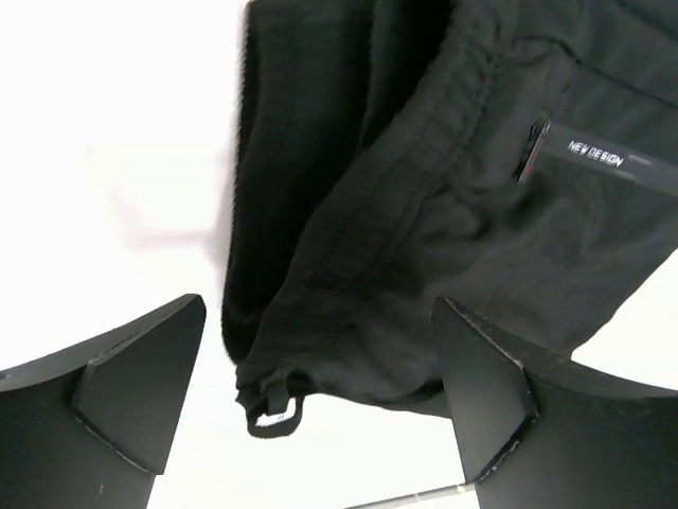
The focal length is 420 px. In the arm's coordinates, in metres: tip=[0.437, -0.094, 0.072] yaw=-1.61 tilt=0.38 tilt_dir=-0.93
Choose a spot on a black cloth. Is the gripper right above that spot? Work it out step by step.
Black cloth: pixel (483, 196)
Where the gripper would land: (303, 273)
Error right in the picture: about 0.088 m
Error up in the picture: about 0.013 m
Picture right, in the arm's axes = (cos(yaw), sin(yaw)) = (cos(-1.61), sin(-1.61)) = (-0.039, -0.999)
Picture up, in the arm's axes = (-sin(yaw), cos(yaw)) = (0.999, -0.039)
Move = error right * picture right + error up * picture up = 0.088 * (-0.039, -0.999) + 0.013 * (0.999, -0.039) = (0.010, -0.088) m
New position = tip + move = (0.437, -0.094) + (0.010, -0.088) = (0.447, -0.182) m
Length of the move = sqrt(0.010^2 + (-0.088)^2) = 0.089 m
Lined up (within 0.02 m)? 0.089 >= 0.02, so no
